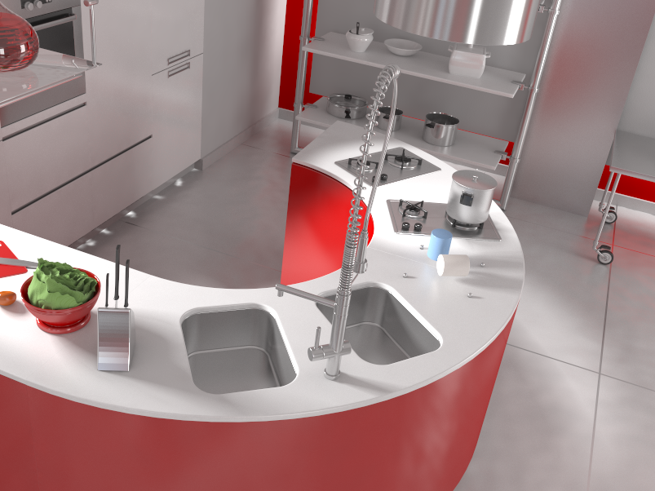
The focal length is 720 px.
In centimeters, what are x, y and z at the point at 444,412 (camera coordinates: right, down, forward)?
(38, 54, 237)

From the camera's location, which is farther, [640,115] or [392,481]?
[640,115]

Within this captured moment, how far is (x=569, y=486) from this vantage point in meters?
3.06

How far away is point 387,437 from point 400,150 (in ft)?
5.98

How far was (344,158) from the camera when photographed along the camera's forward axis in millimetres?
3534

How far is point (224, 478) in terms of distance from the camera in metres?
2.10

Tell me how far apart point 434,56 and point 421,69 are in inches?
14.8

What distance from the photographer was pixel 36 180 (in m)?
3.63

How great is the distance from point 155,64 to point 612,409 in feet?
10.3

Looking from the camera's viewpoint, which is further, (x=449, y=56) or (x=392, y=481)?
(x=449, y=56)

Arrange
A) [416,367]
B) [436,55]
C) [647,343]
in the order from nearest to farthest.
[416,367]
[647,343]
[436,55]

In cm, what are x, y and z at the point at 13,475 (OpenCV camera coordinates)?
(-97, 71, 226)

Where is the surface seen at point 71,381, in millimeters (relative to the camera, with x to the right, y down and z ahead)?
(-713, 378, 2025)

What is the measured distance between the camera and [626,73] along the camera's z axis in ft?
15.6

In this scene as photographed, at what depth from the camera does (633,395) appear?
3.61 m

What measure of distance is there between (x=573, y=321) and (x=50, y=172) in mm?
2958

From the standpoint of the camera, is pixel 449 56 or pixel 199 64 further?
pixel 449 56

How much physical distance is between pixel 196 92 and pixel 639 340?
125 inches

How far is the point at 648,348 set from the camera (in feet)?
13.0

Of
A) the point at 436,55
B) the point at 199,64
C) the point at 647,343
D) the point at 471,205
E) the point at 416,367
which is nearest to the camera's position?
the point at 416,367

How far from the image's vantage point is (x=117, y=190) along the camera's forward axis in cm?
433

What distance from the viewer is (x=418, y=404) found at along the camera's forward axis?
223cm

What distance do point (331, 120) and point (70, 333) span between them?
336cm
